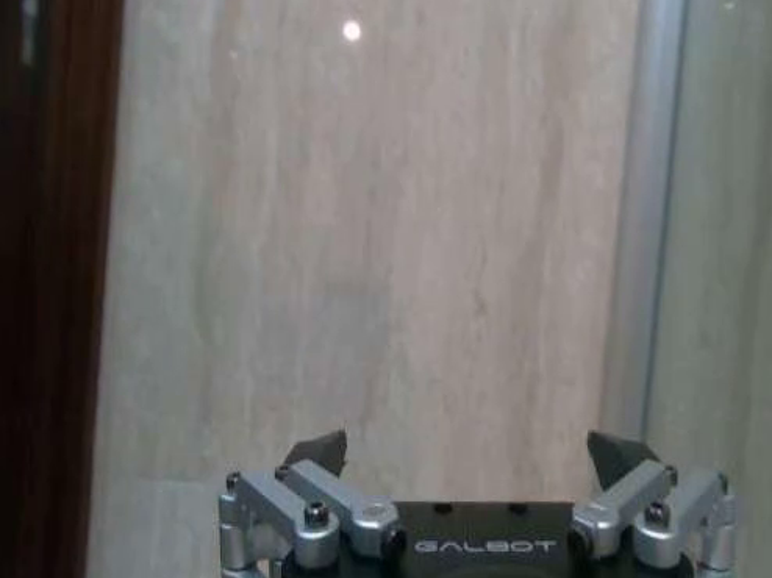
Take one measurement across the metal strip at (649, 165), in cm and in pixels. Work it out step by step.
Actual span ≈ 4.3 cm
Edge pixels: (626, 163), (670, 167)
Span in the image = √((670 − 626)² + (167 − 163)²) = 44 px
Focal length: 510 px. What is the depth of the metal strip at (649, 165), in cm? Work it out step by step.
Depth = focal length × actual span / span in the image = 510 × 4.3 / 44 = 49.8 cm
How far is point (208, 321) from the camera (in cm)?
48.9
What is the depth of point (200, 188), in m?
0.48
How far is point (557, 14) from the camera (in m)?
0.53
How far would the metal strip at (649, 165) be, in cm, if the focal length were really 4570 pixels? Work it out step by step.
Depth = focal length × actual span / span in the image = 4570 × 4.3 / 44 = 446.6 cm
